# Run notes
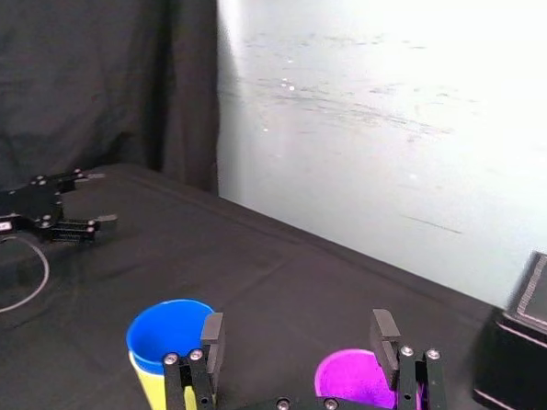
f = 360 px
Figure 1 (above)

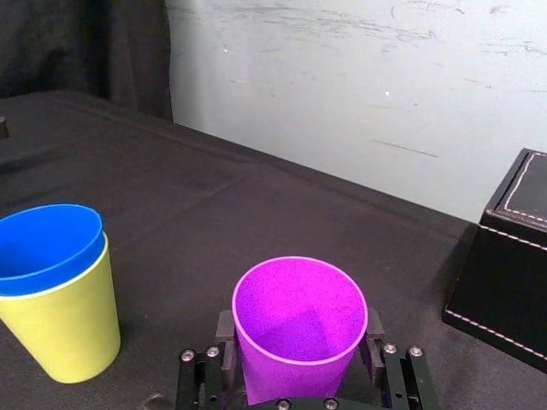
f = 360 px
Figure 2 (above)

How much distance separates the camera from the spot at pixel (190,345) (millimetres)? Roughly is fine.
240 mm or so.
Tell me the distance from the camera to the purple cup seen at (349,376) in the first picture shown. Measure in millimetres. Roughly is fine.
262 mm or so.
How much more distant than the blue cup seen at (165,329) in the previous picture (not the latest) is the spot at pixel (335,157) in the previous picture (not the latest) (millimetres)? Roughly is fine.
Estimated 531 mm.
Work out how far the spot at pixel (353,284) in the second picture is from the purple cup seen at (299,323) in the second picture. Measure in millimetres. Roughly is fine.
About 41 mm.
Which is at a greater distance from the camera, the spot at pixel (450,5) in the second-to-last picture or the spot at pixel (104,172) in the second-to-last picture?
It's the spot at pixel (104,172) in the second-to-last picture.
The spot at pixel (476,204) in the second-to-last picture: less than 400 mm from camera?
Nope
